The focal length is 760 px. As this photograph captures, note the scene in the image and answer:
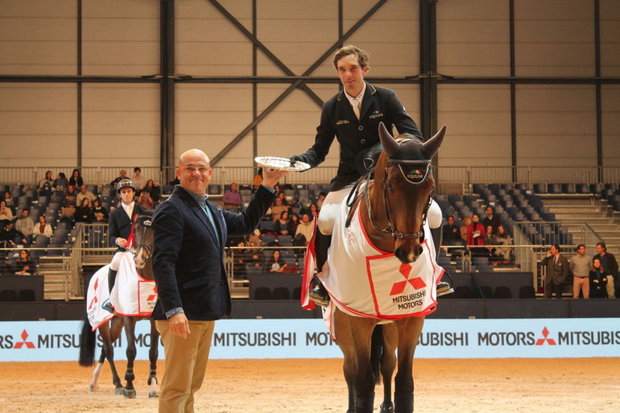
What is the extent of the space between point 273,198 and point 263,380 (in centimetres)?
624

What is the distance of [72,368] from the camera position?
1284 cm

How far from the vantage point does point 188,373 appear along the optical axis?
4738 mm

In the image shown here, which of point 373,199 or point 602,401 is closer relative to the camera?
point 373,199

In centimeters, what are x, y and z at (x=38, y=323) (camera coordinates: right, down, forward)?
(-471, 202, 1320)

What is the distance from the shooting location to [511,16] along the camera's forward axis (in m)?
25.4

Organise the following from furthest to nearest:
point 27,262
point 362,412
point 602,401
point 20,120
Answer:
point 20,120
point 27,262
point 602,401
point 362,412

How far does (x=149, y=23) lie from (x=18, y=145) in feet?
18.9

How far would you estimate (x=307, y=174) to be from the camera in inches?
988

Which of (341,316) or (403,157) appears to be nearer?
(403,157)

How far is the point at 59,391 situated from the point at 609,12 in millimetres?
22412

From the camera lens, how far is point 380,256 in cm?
523

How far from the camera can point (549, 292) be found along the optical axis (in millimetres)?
16344

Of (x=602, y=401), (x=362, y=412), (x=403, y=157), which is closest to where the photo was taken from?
(x=403, y=157)

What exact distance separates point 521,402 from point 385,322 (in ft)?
12.0

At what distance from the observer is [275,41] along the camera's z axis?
81.7 ft

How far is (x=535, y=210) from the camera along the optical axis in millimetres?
22234

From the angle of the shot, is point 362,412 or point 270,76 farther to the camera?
point 270,76

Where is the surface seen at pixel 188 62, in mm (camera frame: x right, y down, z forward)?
(-3938, -4653, 24609)

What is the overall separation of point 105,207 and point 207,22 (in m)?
7.41

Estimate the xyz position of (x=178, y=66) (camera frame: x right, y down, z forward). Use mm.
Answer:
(-4253, -4526, 24625)

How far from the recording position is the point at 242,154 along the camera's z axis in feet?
81.5

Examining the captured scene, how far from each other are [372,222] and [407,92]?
2044cm
